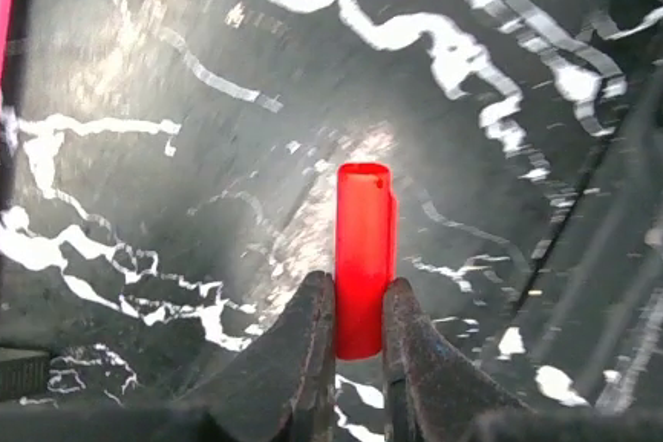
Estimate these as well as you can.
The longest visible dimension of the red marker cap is 4.0 centimetres.
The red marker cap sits 13.5 centimetres from the camera.
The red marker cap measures 1.3 centimetres across.
